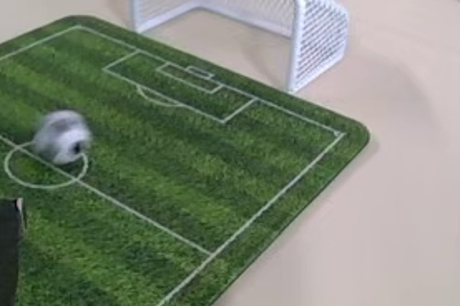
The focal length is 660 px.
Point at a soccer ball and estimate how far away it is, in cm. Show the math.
Pixel: (63, 137)
Edges: (50, 162), (76, 111)
Apparent size = sqrt((76 - 50)^2 + (162 - 111)^2) = 57 px
Actual size: about 2.5 cm
Depth = focal length * actual size / apparent size = 660 * 2.5 / 57 = 28.9 cm
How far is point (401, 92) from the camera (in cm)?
35.1
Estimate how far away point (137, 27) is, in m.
0.389
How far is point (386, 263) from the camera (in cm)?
24.3
